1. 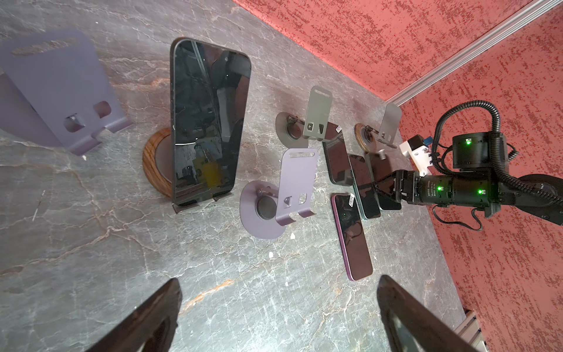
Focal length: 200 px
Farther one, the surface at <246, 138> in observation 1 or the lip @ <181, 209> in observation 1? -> The surface at <246, 138> in observation 1.
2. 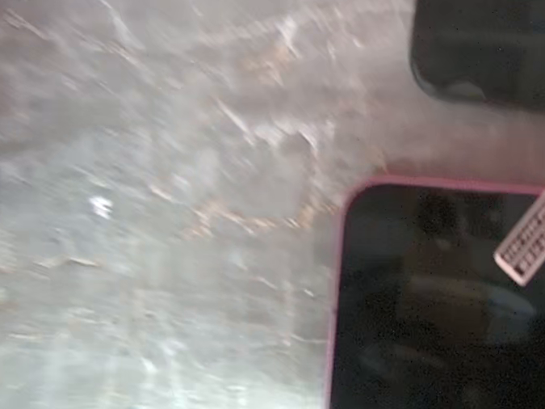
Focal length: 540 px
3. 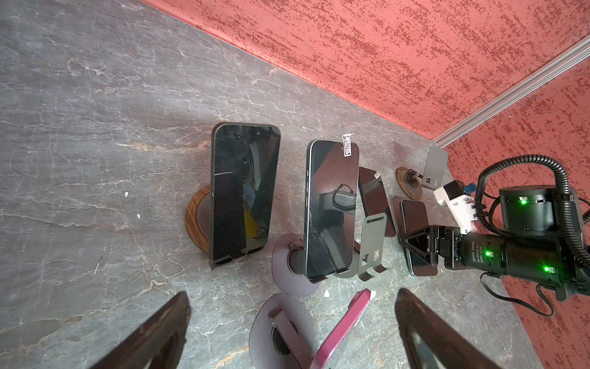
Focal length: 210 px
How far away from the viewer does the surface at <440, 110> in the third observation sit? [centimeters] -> About 70.9 cm.
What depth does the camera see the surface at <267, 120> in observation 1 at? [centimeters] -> About 36.9 cm.
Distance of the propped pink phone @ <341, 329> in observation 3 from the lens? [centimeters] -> About 14.3 cm.
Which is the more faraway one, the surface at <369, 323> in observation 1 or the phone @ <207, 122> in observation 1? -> The surface at <369, 323> in observation 1.
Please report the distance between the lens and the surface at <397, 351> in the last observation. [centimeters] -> About 32.3 cm.
